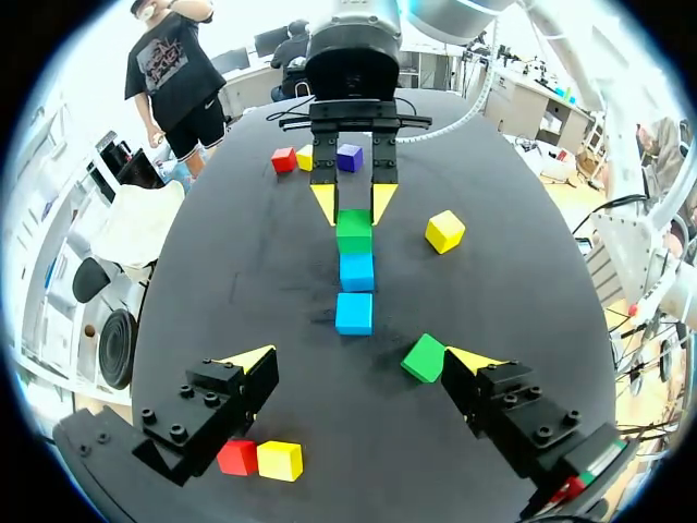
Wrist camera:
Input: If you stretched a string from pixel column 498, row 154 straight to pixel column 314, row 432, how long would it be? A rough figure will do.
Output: 52 centimetres
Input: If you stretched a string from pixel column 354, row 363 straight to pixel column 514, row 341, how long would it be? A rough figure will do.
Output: 17 centimetres
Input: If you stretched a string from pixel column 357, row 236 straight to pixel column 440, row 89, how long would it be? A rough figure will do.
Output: 310 centimetres
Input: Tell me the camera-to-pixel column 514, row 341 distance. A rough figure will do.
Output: 19 centimetres
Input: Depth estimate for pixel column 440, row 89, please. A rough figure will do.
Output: 212 centimetres
